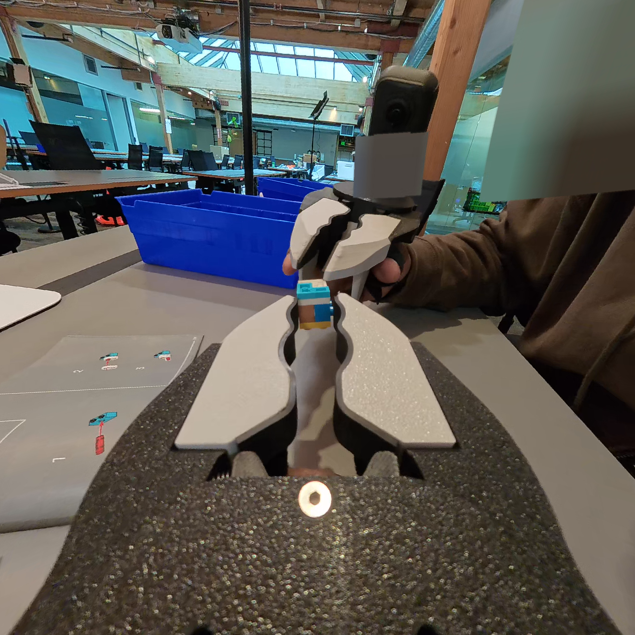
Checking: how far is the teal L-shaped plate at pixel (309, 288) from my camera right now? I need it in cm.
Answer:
13
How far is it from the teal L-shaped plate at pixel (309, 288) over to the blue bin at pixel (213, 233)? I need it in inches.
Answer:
12
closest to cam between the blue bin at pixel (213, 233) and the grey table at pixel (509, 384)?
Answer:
grey table
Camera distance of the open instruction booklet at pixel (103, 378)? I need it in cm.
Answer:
21
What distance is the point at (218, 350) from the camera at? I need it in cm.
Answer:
9
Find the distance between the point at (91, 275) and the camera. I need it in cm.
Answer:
39
